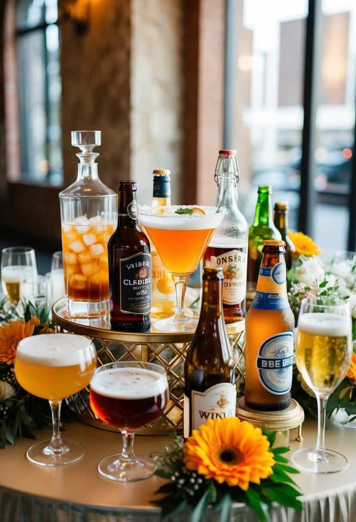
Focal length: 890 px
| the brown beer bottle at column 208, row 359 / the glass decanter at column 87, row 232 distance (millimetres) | 310 |
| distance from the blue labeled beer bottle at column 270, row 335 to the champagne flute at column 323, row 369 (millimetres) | 102 |
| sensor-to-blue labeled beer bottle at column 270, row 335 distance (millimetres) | 1203 |
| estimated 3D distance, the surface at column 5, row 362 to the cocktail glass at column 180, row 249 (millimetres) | 310 |
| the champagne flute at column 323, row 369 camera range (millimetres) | 1130 |
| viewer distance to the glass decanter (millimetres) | 1349 |
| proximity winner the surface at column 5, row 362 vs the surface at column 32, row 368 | surface at column 32, row 368 |
